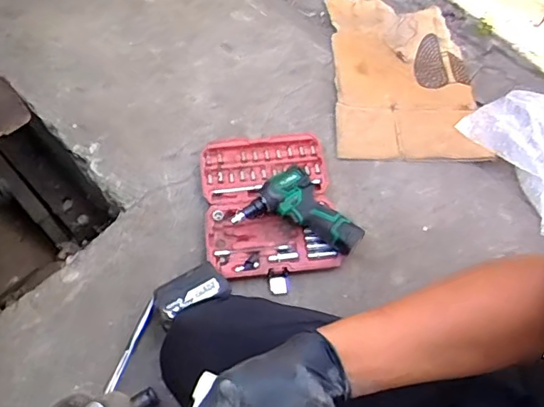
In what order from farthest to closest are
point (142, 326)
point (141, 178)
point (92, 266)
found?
point (141, 178) → point (92, 266) → point (142, 326)

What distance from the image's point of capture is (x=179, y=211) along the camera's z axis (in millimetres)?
1061

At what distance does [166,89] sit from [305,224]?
482 millimetres

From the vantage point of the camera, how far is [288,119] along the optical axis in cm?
118.8

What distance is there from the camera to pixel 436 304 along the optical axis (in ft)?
1.50

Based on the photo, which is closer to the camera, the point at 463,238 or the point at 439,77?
the point at 463,238

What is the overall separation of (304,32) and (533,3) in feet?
1.73

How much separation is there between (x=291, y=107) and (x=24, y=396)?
2.536ft

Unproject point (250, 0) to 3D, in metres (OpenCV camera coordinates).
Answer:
(-0.057, -0.554, 1.452)

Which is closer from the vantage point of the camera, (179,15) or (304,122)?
(304,122)

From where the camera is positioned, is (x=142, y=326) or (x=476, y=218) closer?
(x=142, y=326)

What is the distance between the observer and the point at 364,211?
107.0cm

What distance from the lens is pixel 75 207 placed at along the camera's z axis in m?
1.43

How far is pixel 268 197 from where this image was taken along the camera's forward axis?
0.98 metres

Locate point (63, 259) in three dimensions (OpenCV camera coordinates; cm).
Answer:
(-51.6, 13.8, 131.9)

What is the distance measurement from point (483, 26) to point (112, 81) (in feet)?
2.99

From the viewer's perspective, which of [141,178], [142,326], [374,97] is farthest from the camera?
[374,97]

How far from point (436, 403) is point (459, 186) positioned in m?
0.65

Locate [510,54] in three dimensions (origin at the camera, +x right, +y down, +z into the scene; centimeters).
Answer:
(58.0, -36.3, 129.8)

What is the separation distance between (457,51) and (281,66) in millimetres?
455

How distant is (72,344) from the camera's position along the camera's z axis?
921mm

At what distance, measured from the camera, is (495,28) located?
129.2cm

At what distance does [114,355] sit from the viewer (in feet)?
2.99
